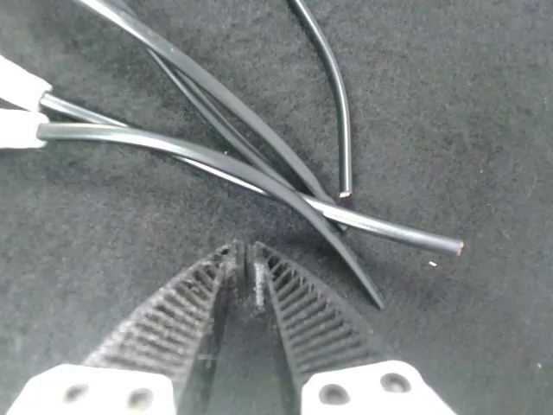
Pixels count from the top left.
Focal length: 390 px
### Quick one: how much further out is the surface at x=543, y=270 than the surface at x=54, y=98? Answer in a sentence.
The surface at x=543, y=270 sits deeper in the scene than the surface at x=54, y=98, by 2.7 cm.

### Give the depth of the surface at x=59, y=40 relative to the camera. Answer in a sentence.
The range from the camera to the surface at x=59, y=40 is 12.3 cm.

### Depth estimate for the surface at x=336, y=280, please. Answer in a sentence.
The depth at the surface at x=336, y=280 is 13.3 cm.

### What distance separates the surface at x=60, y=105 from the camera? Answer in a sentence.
From where the picture was taken, the surface at x=60, y=105 is about 11.8 cm away.

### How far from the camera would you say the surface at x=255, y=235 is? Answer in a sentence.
In this image, the depth of the surface at x=255, y=235 is roughly 13.0 cm.

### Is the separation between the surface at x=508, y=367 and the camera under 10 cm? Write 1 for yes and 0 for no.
0

